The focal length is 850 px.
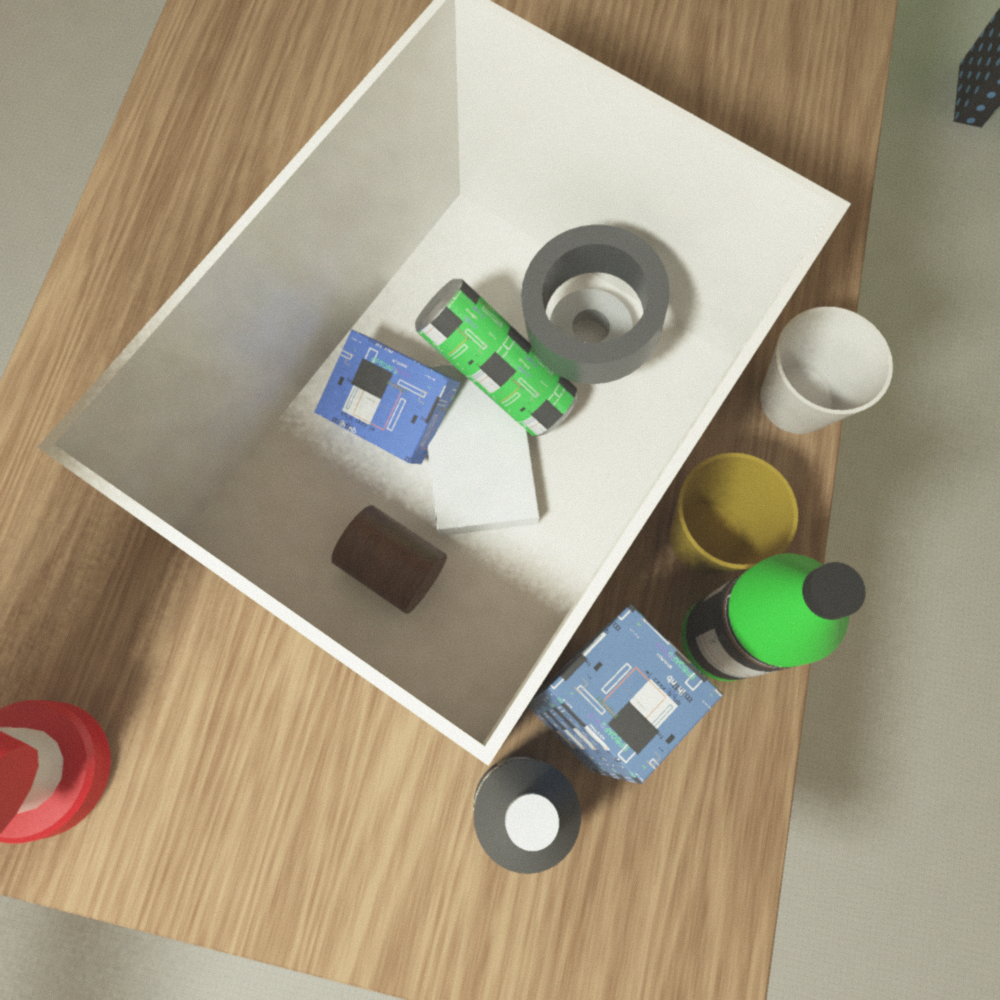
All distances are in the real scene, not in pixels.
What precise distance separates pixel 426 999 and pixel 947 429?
57.42 inches

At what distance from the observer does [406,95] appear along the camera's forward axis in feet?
1.92

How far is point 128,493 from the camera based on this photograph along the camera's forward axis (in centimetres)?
56.6

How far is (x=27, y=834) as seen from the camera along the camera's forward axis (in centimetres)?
58.3

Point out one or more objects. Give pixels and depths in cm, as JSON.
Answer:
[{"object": "box", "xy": [480, 465], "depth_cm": 67.5}]

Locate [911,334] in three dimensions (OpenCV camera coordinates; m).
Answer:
(0.815, -0.328, 1.680)

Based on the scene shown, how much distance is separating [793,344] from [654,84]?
0.31 m

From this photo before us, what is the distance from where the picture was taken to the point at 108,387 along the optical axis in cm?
48.1

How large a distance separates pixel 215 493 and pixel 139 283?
21.1 centimetres

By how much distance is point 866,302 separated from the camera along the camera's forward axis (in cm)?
169.7

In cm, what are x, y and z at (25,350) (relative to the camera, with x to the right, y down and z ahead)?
(-40.2, -12.7, 71.9)

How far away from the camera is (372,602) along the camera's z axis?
666mm

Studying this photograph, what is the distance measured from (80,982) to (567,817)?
120.8cm

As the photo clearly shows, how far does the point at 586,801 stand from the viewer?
63.3 cm

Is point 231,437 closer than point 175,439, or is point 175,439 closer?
point 175,439

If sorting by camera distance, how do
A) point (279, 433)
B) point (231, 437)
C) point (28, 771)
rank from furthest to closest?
point (279, 433)
point (231, 437)
point (28, 771)

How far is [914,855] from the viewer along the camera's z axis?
141.3 cm

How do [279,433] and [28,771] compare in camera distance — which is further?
[279,433]
